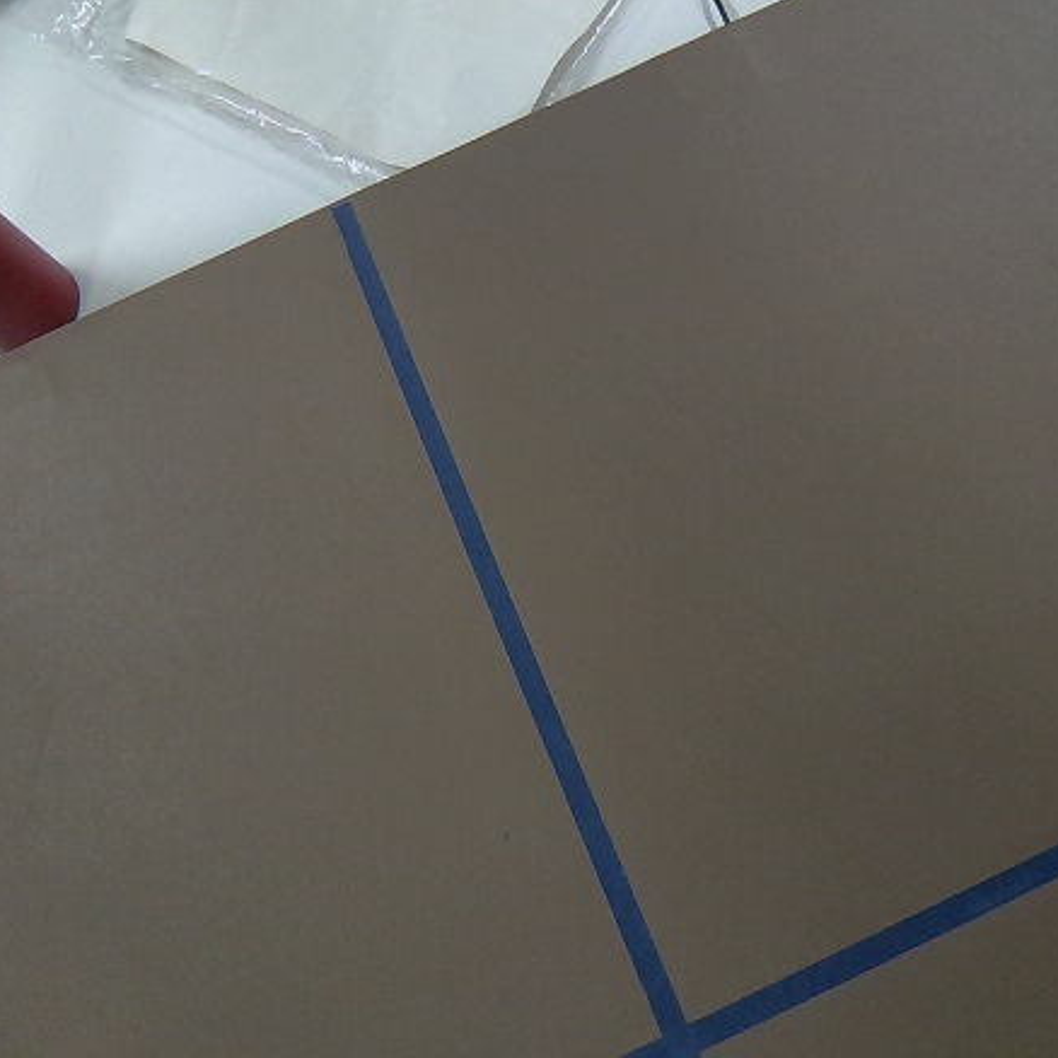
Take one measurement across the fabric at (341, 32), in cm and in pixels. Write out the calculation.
True size ≈ 29.4 cm
Endpoints: (129, 32), (583, 32)
Apparent size = 583 - 129 = 454 px
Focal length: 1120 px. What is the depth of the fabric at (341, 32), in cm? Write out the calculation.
Distance = focal length * true size / apparent size = 1120 * 29.4 / 454 = 72.5 cm
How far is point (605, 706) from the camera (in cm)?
45.0
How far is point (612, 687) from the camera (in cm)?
45.2
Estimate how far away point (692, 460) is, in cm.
47.9
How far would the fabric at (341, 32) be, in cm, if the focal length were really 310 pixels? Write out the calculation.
Distance = focal length * true size / apparent size = 310 * 29.4 / 454 = 20.1 cm
